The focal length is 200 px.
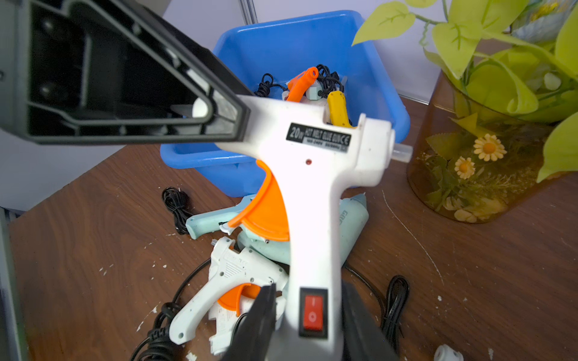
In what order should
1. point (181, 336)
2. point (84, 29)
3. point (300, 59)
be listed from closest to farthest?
point (84, 29)
point (181, 336)
point (300, 59)

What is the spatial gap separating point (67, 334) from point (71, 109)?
36.5 centimetres

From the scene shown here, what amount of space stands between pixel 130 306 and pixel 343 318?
347 millimetres

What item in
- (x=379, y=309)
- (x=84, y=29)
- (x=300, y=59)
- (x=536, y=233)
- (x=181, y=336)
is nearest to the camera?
(x=84, y=29)

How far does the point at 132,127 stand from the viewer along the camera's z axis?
0.094 m

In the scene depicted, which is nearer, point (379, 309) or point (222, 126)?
point (222, 126)

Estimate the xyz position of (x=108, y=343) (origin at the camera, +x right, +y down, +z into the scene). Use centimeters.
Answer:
(-24.9, 19.6, 26.3)

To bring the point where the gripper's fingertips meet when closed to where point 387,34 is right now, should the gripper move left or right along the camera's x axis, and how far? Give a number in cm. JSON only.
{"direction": "right", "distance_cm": 6.3}

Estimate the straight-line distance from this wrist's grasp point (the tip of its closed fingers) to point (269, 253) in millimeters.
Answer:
180

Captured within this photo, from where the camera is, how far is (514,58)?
0.146 m

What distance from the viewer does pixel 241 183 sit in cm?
31.1

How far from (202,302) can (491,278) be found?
1.130ft

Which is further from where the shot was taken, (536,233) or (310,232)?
(536,233)

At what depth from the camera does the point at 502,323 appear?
22.0 cm

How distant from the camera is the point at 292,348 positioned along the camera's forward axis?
7.5cm

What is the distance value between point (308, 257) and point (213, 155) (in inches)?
7.88

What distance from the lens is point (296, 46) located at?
48.2 cm

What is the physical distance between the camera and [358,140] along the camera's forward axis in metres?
0.096

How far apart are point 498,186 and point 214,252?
13.35 inches

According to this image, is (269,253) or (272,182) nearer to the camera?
(272,182)

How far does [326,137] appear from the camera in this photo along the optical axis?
98 millimetres

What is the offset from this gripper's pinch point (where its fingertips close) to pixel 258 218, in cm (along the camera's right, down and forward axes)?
(-2.8, -3.1, 2.0)

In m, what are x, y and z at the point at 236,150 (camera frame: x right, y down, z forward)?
(-0.033, -0.015, 0.106)

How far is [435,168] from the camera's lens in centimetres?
26.3

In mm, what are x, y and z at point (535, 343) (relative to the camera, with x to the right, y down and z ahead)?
(245, 157, 208)

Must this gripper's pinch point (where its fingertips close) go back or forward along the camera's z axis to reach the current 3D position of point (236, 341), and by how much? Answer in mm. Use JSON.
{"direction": "back", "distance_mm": 35}
